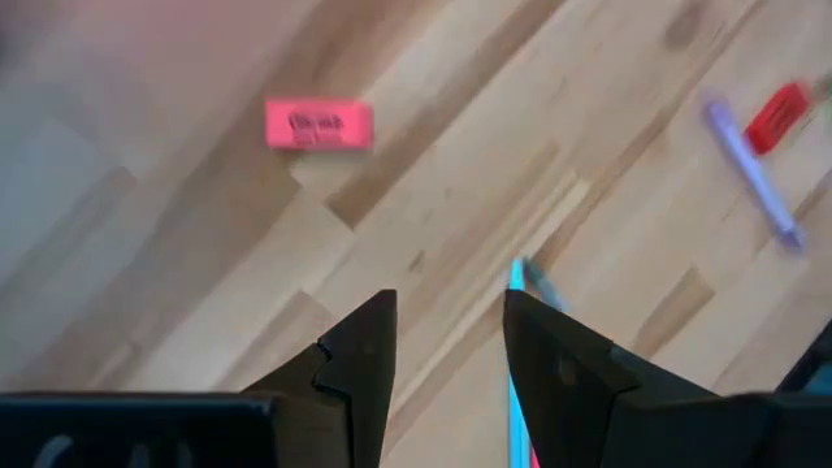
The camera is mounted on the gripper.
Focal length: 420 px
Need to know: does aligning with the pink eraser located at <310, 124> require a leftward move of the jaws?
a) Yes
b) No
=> a
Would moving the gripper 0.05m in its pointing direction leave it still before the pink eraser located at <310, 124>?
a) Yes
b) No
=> a
